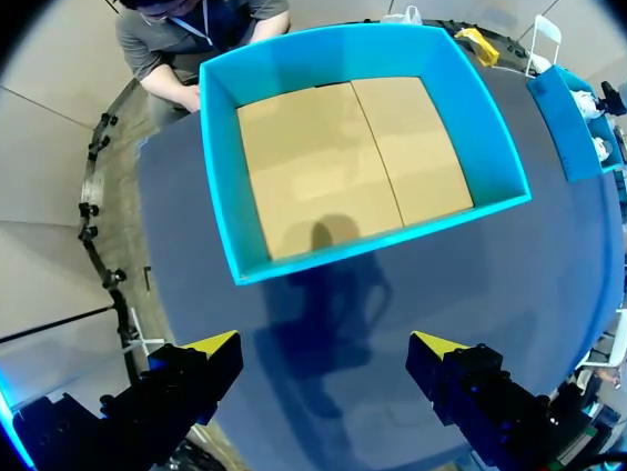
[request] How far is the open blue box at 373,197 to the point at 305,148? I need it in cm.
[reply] Around 13.2 cm.
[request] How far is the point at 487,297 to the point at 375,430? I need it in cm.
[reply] Around 34.2 cm.
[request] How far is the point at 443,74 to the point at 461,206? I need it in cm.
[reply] Around 23.3 cm.
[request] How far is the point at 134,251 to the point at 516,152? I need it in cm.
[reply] Around 170.0 cm.
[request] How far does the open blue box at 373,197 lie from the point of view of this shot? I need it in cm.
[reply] Around 34.9 cm.
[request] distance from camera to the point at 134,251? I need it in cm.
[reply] Around 116.2 cm.
